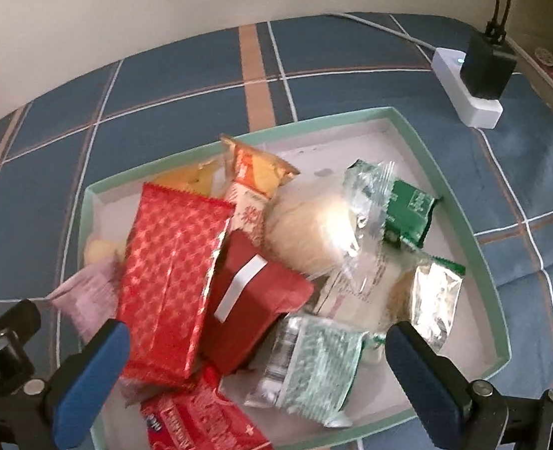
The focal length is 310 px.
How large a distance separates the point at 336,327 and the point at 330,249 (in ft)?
0.146

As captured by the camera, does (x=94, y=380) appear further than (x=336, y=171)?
No

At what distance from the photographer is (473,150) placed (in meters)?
0.259

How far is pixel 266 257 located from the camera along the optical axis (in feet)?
0.603

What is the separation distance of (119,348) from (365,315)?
14.4 centimetres

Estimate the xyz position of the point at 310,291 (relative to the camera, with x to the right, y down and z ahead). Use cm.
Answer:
(2.1, 3.9, 17.8)

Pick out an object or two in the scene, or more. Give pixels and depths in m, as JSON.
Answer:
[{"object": "shallow mint-rimmed white cardboard tray", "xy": [495, 310], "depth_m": 0.168}]

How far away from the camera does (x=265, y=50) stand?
0.355m

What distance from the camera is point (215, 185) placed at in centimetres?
21.9

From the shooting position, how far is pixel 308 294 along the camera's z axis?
0.177m

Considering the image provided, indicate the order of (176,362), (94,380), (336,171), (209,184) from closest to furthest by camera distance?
1. (94,380)
2. (176,362)
3. (209,184)
4. (336,171)

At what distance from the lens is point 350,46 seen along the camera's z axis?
13.68 inches

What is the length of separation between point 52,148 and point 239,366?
1.199 ft

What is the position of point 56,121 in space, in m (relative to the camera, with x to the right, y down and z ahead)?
(-0.321, -0.156, 0.346)

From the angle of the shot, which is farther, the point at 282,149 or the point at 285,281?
the point at 282,149

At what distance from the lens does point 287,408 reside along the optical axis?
0.502 ft

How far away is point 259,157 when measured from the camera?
0.711 ft

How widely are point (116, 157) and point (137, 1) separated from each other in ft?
0.846
